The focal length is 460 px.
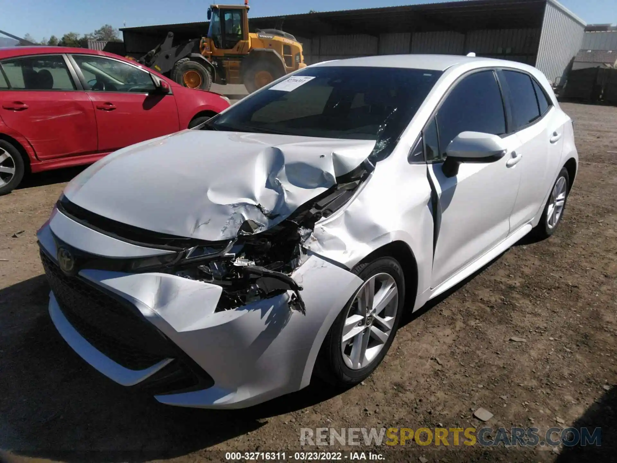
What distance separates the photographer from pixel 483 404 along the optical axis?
2.38m

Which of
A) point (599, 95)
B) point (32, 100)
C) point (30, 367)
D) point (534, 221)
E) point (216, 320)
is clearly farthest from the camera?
point (599, 95)

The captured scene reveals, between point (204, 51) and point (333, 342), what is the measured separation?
16.6 meters

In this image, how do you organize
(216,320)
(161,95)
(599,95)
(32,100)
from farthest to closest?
(599,95) → (161,95) → (32,100) → (216,320)

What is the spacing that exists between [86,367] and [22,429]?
0.46 metres

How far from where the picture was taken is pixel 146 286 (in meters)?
1.83

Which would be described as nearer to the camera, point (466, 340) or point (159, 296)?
point (159, 296)

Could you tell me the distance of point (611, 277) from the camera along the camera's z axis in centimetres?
380

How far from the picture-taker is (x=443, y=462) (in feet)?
6.77

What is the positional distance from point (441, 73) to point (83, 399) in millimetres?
2791

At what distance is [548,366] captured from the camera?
2.69 meters

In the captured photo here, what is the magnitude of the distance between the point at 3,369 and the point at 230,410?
1.32 metres

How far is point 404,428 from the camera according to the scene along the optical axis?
2232 mm

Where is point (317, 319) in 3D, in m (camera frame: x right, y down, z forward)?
(0.04, 0.37, 1.98)

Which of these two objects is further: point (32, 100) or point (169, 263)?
point (32, 100)

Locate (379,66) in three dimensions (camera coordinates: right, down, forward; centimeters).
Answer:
(50, -117, 327)

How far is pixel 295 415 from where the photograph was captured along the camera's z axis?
7.50 ft

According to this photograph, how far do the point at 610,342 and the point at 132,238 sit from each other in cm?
289

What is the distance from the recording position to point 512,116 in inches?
136

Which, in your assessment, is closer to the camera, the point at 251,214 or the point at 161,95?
the point at 251,214

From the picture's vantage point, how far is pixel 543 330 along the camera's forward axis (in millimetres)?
3047

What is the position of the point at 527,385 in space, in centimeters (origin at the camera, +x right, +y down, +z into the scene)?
(119, 84, 253)

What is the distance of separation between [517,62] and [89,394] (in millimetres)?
4032
